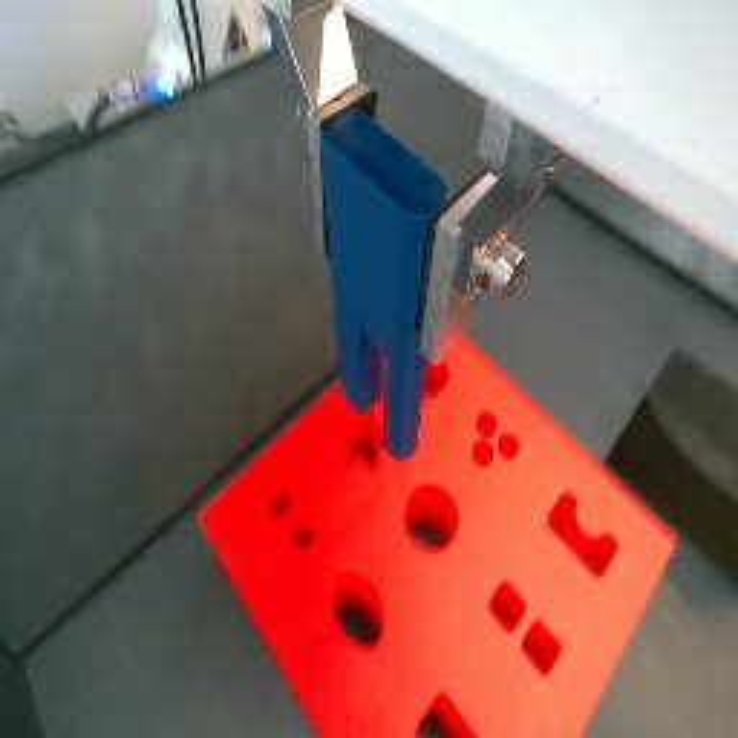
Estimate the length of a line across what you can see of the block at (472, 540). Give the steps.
Real span ≈ 23.2 cm
Opposite edges: (305, 708), (572, 441)
Span in the image = sqrt((572 - 305)^2 + (708 - 441)^2) = 378 px
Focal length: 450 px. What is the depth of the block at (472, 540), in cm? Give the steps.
Distance = focal length * real span / span in the image = 450 * 23.2 / 378 = 27.6 cm
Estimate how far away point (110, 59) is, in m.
0.75
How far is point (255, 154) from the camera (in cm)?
38.0
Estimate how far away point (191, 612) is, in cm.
32.5
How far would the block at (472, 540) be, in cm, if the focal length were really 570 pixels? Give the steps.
Distance = focal length * real span / span in the image = 570 * 23.2 / 378 = 35.0 cm
